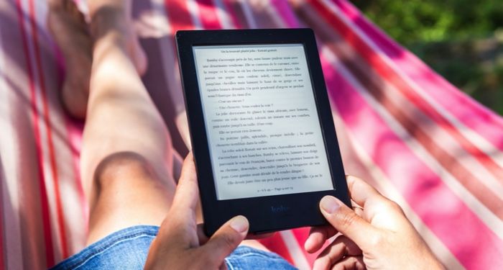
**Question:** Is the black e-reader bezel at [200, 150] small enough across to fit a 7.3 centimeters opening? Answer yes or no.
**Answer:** No.

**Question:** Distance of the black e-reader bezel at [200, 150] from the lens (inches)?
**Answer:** Approximately 27.5 inches.

